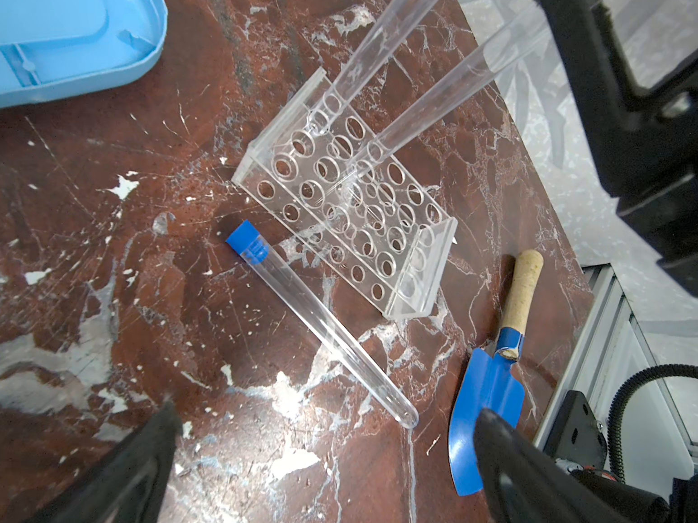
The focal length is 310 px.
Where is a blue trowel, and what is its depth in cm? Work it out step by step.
Pixel: (488, 387)
Endpoints: (460, 495), (537, 251)
Size in pixels = √((537 − 460)² + (495 − 251)²) = 256 px
True size ≈ 21.0 cm
Depth = focal length × true size ÷ size in pixels = 310 × 21.0 ÷ 256 = 25.4 cm
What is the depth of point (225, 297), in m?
0.162
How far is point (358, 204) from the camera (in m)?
0.216
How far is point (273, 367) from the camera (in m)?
0.168
